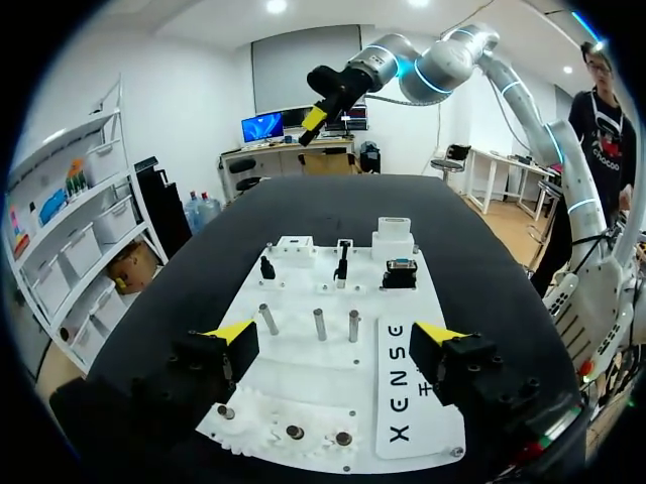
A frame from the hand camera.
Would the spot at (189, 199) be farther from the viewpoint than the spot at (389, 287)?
Yes
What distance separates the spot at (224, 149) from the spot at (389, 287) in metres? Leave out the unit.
2.826
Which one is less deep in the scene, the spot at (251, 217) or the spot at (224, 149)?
spot at (251, 217)
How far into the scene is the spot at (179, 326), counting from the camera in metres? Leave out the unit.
0.212
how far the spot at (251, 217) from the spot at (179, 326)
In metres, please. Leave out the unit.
0.325
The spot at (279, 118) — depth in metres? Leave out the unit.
2.451
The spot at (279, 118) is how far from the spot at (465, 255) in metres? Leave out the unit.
2.934
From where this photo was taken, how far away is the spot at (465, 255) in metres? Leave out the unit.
0.302
